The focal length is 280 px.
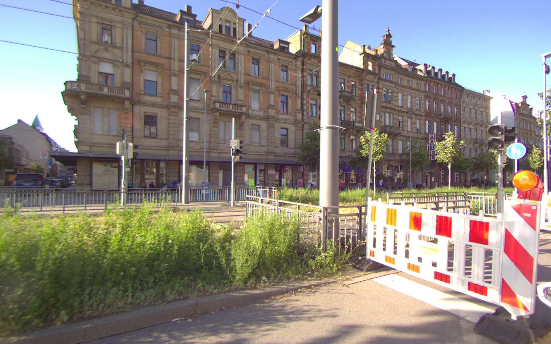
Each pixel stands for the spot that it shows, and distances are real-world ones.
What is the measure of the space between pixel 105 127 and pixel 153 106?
457 centimetres

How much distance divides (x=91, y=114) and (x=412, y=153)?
38716 millimetres

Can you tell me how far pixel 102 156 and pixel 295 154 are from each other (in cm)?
2048

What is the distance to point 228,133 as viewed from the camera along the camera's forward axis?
3134cm

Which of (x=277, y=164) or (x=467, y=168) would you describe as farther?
(x=467, y=168)

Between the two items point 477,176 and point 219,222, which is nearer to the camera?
point 219,222

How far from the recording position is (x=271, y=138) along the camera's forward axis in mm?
33588

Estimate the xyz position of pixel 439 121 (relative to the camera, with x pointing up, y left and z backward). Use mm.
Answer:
(9389, -30006, -52318)

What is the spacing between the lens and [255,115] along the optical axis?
32630 millimetres

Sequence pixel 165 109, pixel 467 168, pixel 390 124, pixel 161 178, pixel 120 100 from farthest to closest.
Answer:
1. pixel 467 168
2. pixel 390 124
3. pixel 161 178
4. pixel 165 109
5. pixel 120 100

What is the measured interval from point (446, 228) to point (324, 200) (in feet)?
6.52

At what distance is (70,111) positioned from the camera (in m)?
26.5

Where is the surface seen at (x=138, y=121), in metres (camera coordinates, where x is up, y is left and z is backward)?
(4.73, 13.09, -26.53)

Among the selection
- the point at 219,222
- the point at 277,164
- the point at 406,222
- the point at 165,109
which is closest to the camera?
the point at 406,222

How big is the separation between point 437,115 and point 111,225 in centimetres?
5679

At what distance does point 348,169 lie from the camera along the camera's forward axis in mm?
39087

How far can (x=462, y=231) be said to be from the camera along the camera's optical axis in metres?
3.42

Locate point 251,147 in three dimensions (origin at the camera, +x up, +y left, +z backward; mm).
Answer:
(2904, 3051, -32540)

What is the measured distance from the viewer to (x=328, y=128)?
5.11 metres

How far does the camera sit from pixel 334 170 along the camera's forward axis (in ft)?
17.0

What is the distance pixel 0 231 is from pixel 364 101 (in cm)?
937

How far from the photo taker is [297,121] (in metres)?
35.4

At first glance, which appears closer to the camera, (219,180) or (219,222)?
(219,222)
